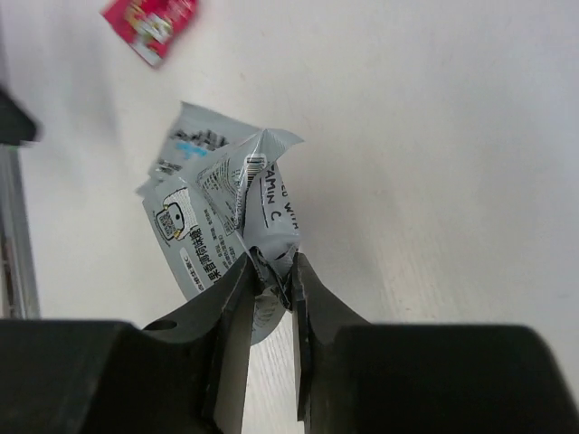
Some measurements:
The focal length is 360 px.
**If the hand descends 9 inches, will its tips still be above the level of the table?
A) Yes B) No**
B

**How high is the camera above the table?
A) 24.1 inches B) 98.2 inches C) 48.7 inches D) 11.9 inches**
D

